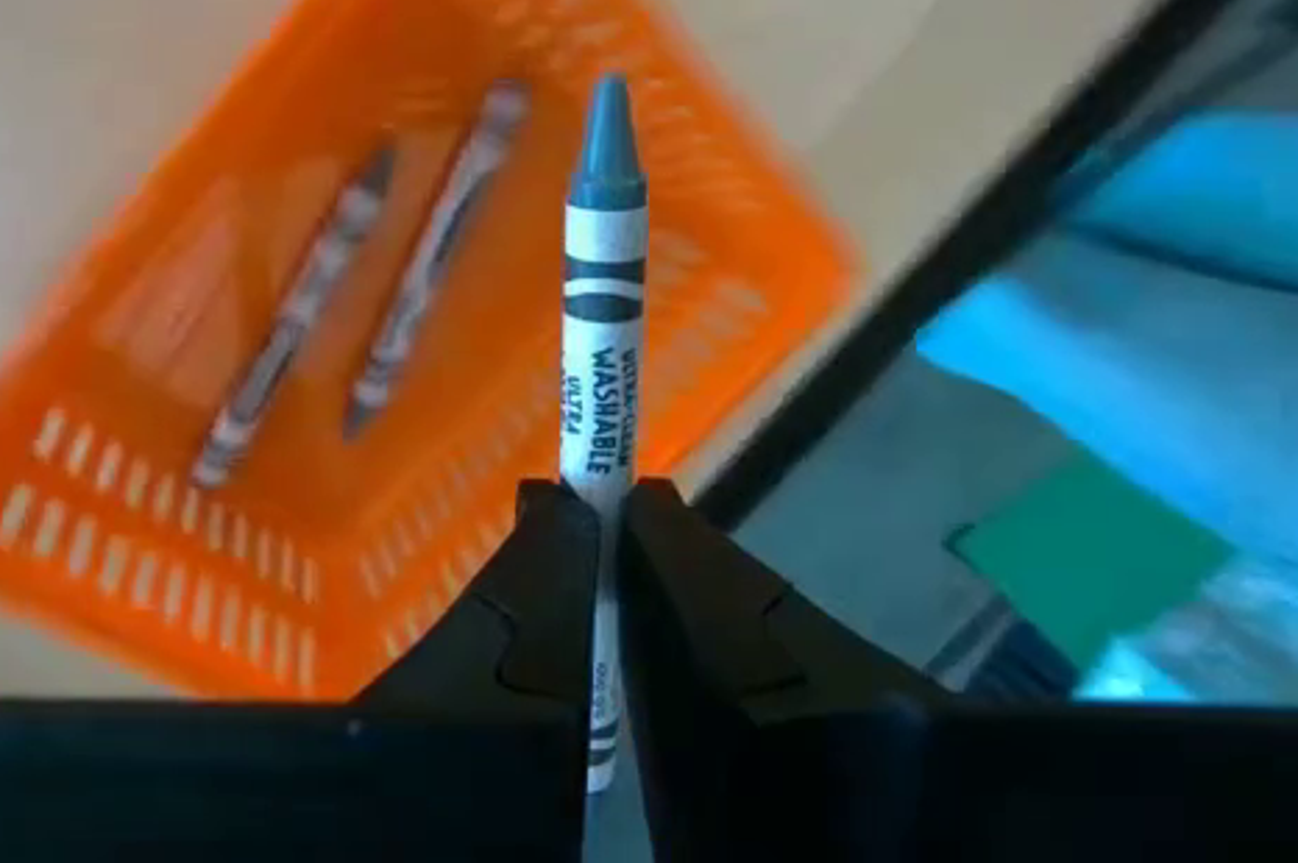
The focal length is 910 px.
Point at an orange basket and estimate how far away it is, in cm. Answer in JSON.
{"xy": [257, 586], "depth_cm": 21.0}
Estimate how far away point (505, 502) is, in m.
0.218
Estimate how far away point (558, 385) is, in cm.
23.3
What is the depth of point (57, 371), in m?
0.196
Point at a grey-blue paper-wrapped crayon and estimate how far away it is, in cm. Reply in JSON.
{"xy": [352, 221], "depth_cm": 20.2}
